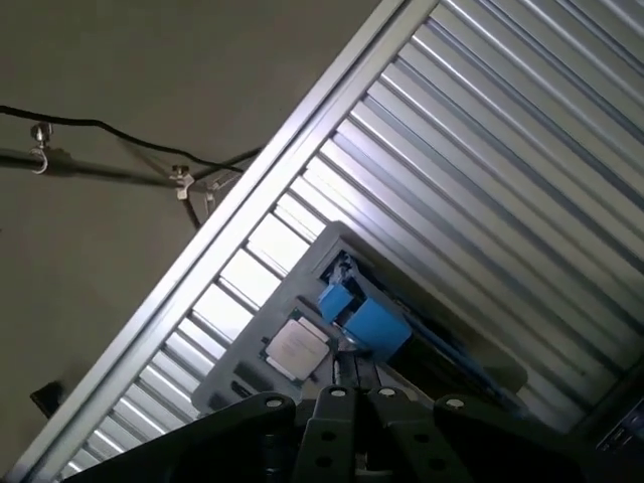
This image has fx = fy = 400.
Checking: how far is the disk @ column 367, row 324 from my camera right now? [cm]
18.6 centimetres

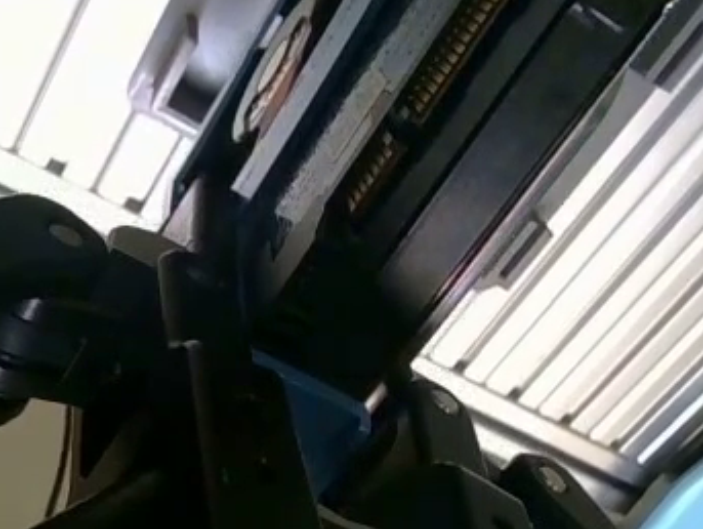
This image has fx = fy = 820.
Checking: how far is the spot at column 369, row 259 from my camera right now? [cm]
12.9 centimetres

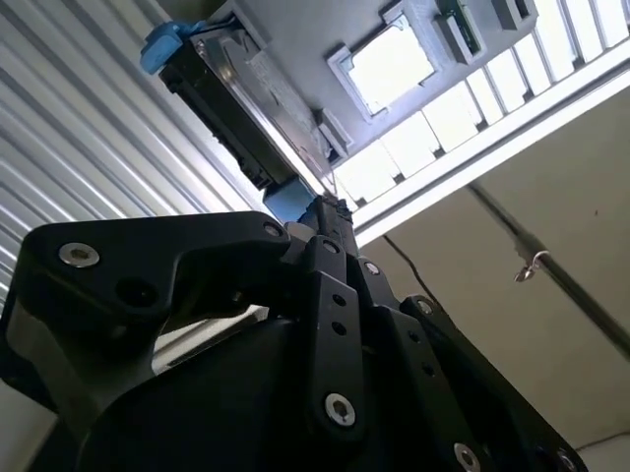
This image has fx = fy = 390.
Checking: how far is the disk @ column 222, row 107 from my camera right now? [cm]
15.6 centimetres

